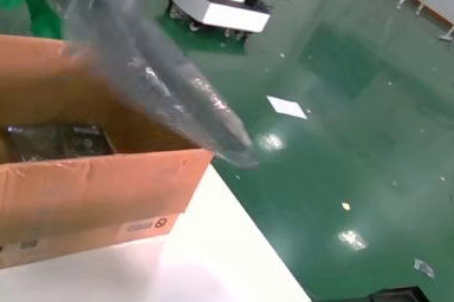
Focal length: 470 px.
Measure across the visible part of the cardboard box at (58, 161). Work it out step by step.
Real size ≈ 29.1 cm
Opposite edges: (32, 38), (77, 250)
Apparent size = √((77 - 32)² + (250 - 38)²) = 217 px
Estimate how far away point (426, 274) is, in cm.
228.8
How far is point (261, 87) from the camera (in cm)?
311.3
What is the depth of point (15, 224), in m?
0.494
